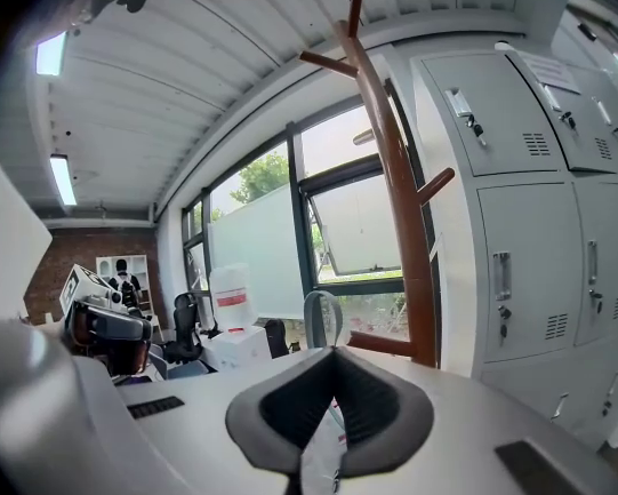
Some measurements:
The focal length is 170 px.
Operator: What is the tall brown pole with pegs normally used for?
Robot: It is normally used for hanging coats, hats or bags.
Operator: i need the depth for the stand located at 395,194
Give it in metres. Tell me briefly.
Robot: It's 0.18 m away.
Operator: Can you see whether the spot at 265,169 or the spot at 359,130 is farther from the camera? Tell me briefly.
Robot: The spot at 265,169, I'd say.
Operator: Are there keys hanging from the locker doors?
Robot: Yes, several are.
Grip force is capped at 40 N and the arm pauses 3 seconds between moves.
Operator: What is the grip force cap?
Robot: 40 N
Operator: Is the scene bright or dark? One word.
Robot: Bright
